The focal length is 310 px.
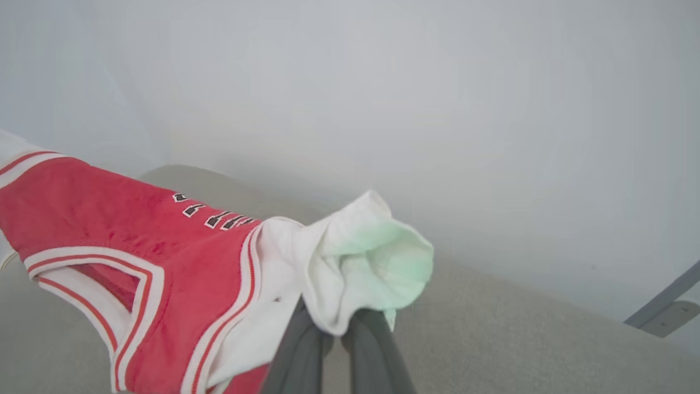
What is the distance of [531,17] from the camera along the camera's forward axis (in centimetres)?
36.6

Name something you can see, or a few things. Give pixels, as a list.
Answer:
- grey metal bracket (678, 294)

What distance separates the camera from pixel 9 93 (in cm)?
69.8

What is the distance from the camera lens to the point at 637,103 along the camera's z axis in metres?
0.374

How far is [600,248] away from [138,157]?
1226 millimetres

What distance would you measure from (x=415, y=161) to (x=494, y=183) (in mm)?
133

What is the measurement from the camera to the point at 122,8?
62.2cm

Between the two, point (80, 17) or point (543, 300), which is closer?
point (543, 300)

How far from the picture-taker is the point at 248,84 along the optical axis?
0.609 meters

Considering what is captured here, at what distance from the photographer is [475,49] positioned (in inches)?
16.15

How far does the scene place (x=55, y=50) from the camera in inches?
29.37

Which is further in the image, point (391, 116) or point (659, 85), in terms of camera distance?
point (391, 116)

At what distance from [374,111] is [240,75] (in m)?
0.283

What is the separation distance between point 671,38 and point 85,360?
30.05 inches

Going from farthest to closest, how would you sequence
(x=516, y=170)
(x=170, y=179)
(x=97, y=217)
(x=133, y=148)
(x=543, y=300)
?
(x=133, y=148) → (x=170, y=179) → (x=516, y=170) → (x=543, y=300) → (x=97, y=217)

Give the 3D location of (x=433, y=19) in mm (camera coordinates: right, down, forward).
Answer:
(107, -228, 408)

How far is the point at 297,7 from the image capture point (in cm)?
47.0

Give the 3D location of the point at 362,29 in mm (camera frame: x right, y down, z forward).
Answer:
(17, -240, 452)
